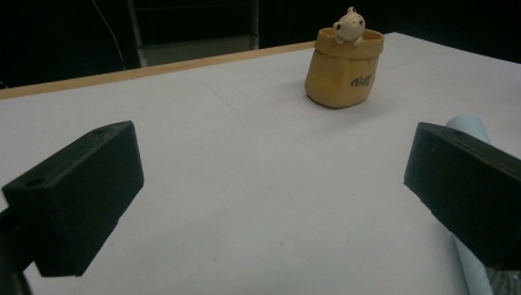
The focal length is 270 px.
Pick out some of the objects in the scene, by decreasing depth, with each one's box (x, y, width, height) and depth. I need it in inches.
yellow ceramic pot: [305, 28, 80, 80]; 11.6 in
light blue cylinder: [446, 114, 47, 181]; 5.5 in

